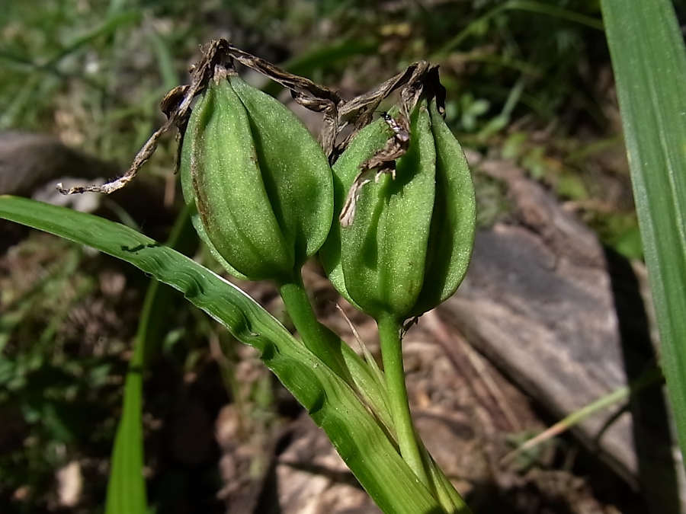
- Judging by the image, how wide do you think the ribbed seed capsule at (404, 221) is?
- 0.6 inches
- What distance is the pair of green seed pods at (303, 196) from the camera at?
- It's roughly 4.2 inches from the lens.
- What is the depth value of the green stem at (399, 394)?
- Estimated at 4.3 inches.
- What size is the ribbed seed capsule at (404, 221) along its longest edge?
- It measures roughly 1.0 inches.
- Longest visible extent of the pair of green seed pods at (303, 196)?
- My estimate is 1.4 inches.
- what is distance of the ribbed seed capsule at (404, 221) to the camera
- Around 4.1 inches.
